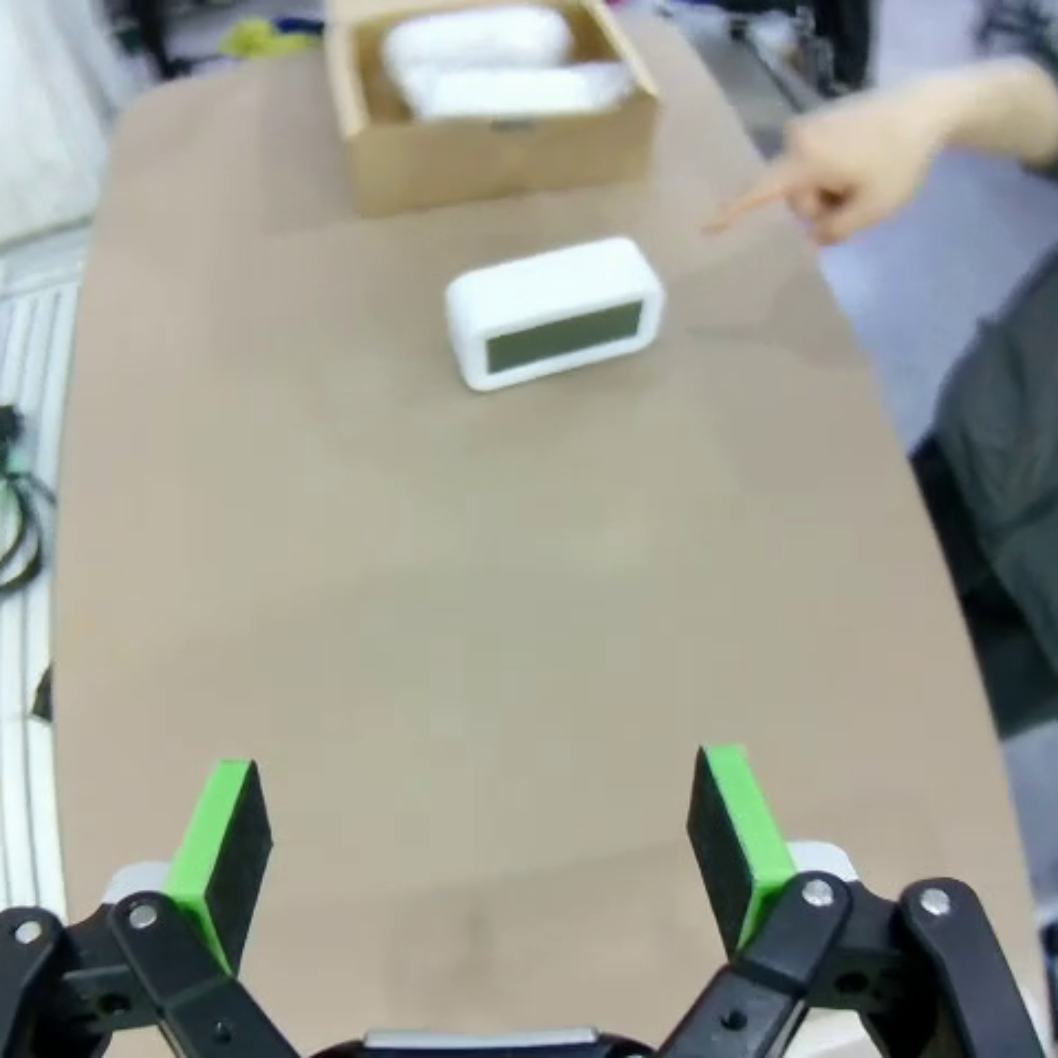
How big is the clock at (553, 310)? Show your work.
Physical size ~ 13.9 cm
Edge pixels: (450, 338), (659, 283)
Size in pixels = sqrt((659 - 450)**2 + (338 - 283)**2) = 216 px
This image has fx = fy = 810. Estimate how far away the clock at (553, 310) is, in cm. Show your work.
Distance from the camera = focal length * physical size / size in pixels = 810 * 13.9 / 216 = 52.1 cm
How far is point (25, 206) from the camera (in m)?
1.69
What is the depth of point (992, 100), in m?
0.39
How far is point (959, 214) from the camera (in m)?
1.80
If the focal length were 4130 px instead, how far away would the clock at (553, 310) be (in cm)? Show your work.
Distance from the camera = focal length * physical size / size in pixels = 4130 * 13.9 / 216 = 265.8 cm
